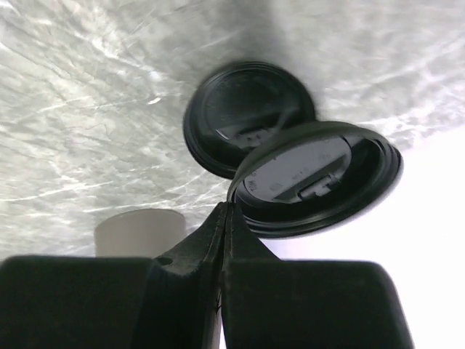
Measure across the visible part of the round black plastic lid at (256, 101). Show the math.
True size ≈ 8.7 cm
Edges: (189, 149), (294, 76)
Size in pixels = √((294 - 189)² + (149 - 76)²) = 128 px
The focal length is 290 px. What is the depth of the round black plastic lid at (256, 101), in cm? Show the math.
Distance from the camera = focal length × true size / size in pixels = 290 × 8.7 / 128 = 19.7 cm
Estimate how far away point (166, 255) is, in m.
0.08
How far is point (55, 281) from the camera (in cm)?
3.2
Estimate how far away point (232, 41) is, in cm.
16.9
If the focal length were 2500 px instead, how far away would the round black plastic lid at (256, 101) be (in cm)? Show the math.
Distance from the camera = focal length × true size / size in pixels = 2500 × 8.7 / 128 = 169.9 cm
